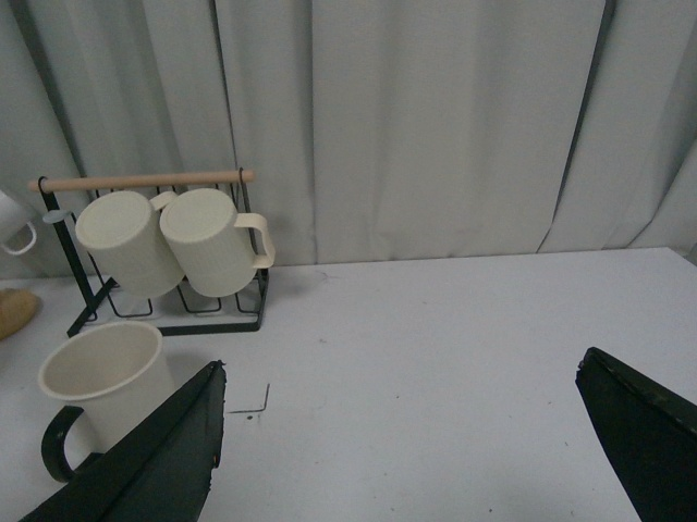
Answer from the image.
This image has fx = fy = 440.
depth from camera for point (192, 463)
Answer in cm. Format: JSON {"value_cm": 8.2}
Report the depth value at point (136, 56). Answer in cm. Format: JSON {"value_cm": 47.0}
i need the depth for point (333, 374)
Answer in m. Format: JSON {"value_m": 0.459}
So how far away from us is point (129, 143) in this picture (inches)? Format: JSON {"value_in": 20.1}
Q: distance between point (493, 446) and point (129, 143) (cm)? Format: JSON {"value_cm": 51.1}
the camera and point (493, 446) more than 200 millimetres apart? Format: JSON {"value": true}
